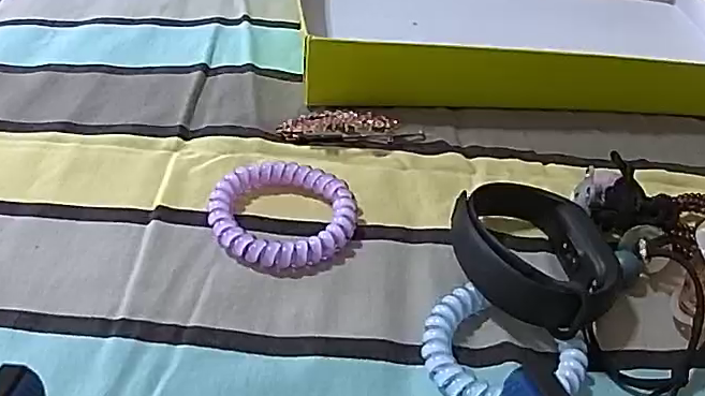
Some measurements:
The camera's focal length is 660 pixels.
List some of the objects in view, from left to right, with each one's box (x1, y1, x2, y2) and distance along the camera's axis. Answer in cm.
purple spiral hair tie: [207, 161, 357, 272]; 22.7 cm
black wristband: [451, 182, 628, 337]; 20.0 cm

